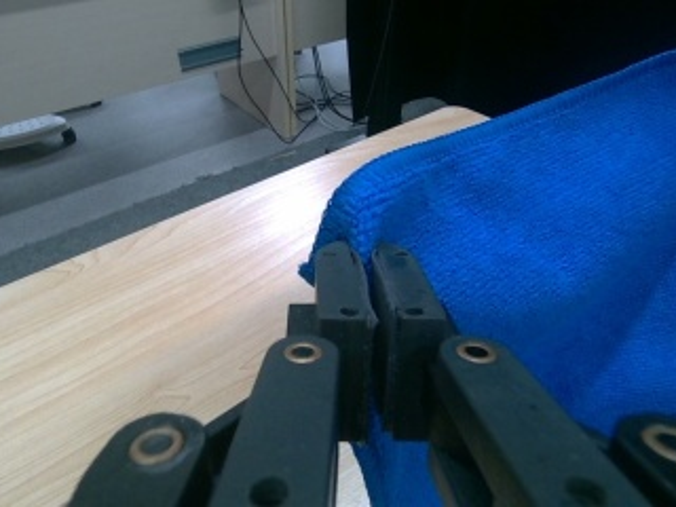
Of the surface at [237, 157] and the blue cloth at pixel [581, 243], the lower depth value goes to the blue cloth at pixel [581, 243].
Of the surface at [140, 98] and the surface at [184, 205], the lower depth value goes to the surface at [184, 205].
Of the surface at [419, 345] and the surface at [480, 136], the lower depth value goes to the surface at [419, 345].
